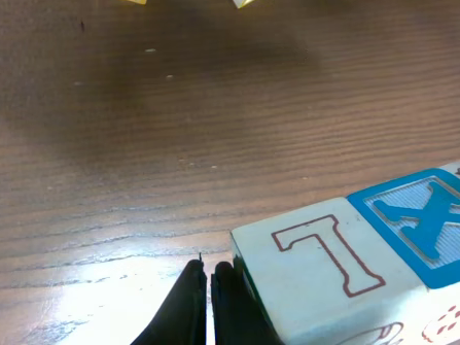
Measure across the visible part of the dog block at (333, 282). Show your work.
Real size ~ 3.0 cm
Opposite edges: (262, 305), (402, 261)
Size in the image = sqrt((402 - 262)**2 + (305 - 261)**2) = 147 px
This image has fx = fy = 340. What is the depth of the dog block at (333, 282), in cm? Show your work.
Distance from the camera = focal length * real size / size in the image = 340 * 3.0 / 147 = 6.9 cm
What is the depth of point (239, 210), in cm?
20.1
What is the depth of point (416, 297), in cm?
6.3
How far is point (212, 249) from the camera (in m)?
0.198
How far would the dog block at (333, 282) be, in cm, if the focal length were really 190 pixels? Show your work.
Distance from the camera = focal length * real size / size in the image = 190 * 3.0 / 147 = 3.9 cm
